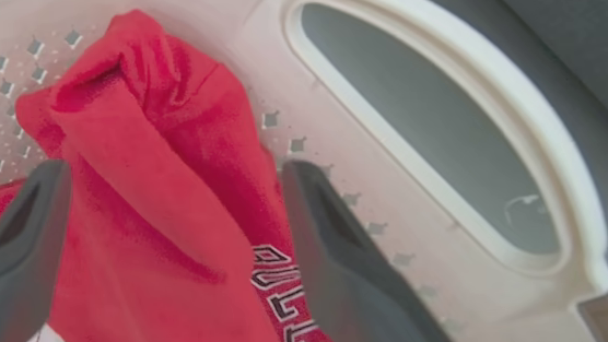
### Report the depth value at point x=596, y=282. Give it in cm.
Close to 13.3 centimetres.

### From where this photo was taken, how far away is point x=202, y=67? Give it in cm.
Somewhere near 15.2 centimetres.

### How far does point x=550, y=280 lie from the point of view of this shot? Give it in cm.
It's roughly 14.2 centimetres from the lens.

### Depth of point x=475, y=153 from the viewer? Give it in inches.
That's 13.4 inches.

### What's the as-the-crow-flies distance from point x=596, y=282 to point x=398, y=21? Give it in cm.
Best guess: 7.1 centimetres.

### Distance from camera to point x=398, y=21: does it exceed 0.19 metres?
No

